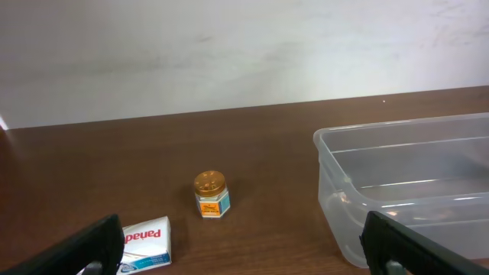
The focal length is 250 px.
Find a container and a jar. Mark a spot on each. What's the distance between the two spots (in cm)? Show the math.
Container: pixel (405, 168), depth ≈ 32.5 cm
Jar: pixel (209, 182), depth ≈ 29.8 cm
Offset across the image ≈ 25.5 cm
Depth offset = 32.5 - 29.8 = 2.7 cm
Total distance = √(offset across the image² + depth offset²) = √(25.5² + 2.7²) = 25.6 cm
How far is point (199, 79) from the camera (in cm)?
58.5
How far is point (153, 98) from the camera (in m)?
0.599
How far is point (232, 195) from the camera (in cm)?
35.0
